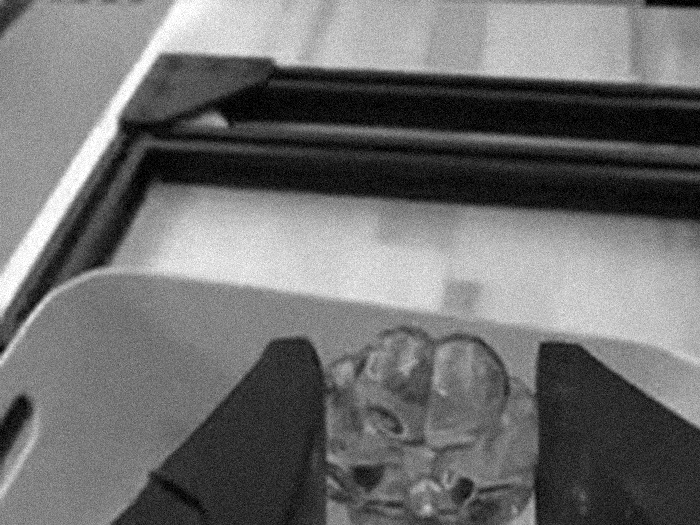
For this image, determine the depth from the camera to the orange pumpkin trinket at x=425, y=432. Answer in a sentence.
Along the camera's viewing axis, the orange pumpkin trinket at x=425, y=432 is 0.11 meters out.
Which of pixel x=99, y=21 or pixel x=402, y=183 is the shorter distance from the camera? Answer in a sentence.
Between pixel x=402, y=183 and pixel x=99, y=21, the nearer to the camera turns out to be pixel x=402, y=183.
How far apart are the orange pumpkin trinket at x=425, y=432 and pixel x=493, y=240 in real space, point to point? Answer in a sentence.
As the crow flies, the orange pumpkin trinket at x=425, y=432 to pixel x=493, y=240 is 0.35 meters.
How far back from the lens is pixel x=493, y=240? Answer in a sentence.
The image puts pixel x=493, y=240 at a depth of 0.45 meters.
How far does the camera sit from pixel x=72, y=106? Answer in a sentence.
Measured from the camera, pixel x=72, y=106 is 2.12 meters away.
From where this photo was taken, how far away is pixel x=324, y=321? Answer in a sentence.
The distance between the lens and pixel x=324, y=321 is 0.32 meters.
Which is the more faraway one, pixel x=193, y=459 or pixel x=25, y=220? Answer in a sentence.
Depth comparison of pixel x=193, y=459 and pixel x=25, y=220: the farther is pixel x=25, y=220.
